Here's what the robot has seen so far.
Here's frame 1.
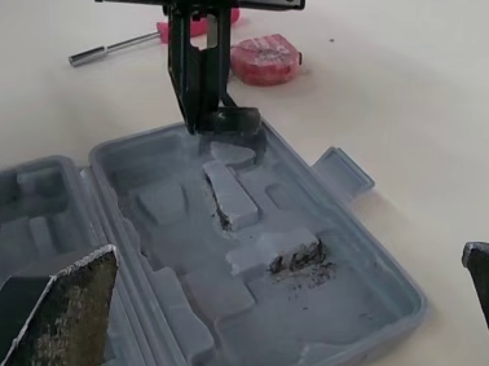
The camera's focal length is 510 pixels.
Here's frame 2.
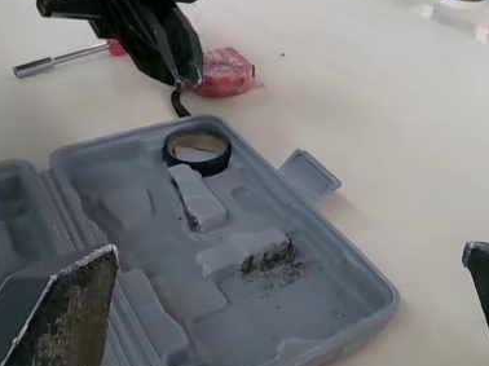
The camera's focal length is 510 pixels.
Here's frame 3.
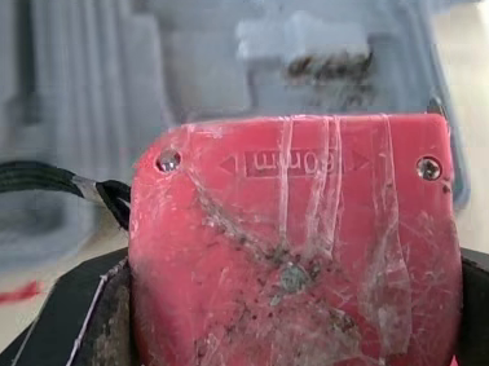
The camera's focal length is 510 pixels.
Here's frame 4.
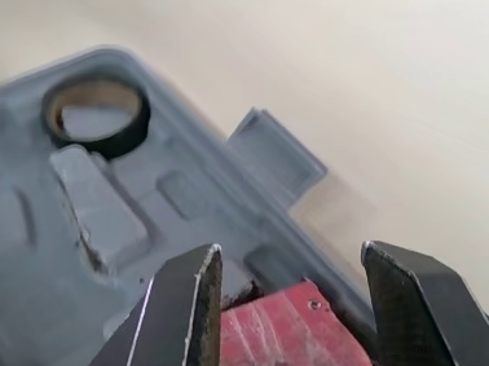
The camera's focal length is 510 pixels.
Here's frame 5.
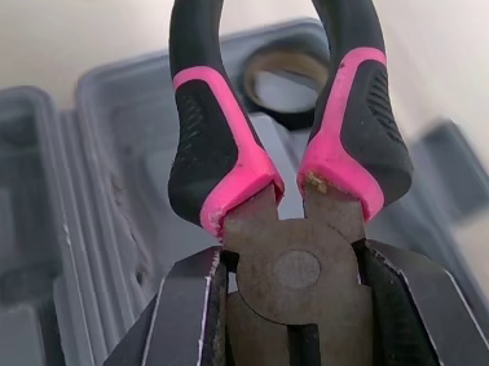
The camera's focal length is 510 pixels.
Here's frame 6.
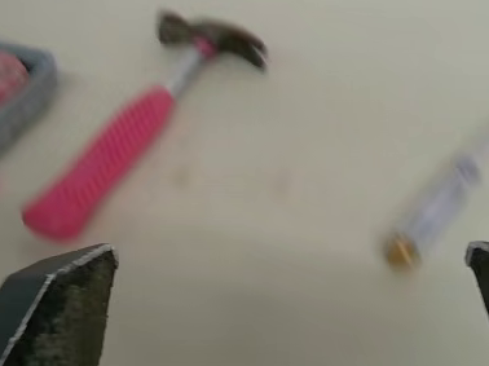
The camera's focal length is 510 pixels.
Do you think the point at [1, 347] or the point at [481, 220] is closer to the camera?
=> the point at [1, 347]
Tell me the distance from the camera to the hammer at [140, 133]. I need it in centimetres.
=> Looks like 24.6 cm.
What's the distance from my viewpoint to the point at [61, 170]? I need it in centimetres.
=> About 23.2 cm.
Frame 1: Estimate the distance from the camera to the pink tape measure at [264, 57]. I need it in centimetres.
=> It's about 43.1 cm away.
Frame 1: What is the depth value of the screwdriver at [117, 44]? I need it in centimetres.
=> The screwdriver at [117, 44] sits about 49.0 cm away.
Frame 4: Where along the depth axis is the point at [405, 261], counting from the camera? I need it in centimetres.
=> Its depth is about 7.9 cm.
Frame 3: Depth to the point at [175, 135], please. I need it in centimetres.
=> About 9.3 cm from the camera.
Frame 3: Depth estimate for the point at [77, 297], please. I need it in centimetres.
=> About 7.6 cm.
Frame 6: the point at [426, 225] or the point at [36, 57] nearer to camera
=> The closer one is the point at [426, 225].
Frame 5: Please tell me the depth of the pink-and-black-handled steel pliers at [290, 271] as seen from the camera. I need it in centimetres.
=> It's about 8.3 cm away.
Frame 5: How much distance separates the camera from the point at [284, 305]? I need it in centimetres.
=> 8.0 cm from the camera.
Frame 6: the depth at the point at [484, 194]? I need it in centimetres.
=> Somewhere near 21.6 cm.
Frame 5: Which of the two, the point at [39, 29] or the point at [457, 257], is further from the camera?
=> The point at [39, 29], it's more distant.
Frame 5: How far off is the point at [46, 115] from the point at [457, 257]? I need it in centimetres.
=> It comes to 15.9 cm.
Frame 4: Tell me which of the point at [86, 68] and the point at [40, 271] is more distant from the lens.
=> The point at [86, 68] is further.
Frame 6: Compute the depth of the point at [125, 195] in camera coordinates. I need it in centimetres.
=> About 21.9 cm from the camera.
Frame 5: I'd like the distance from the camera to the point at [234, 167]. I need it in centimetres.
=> 9.1 cm from the camera.
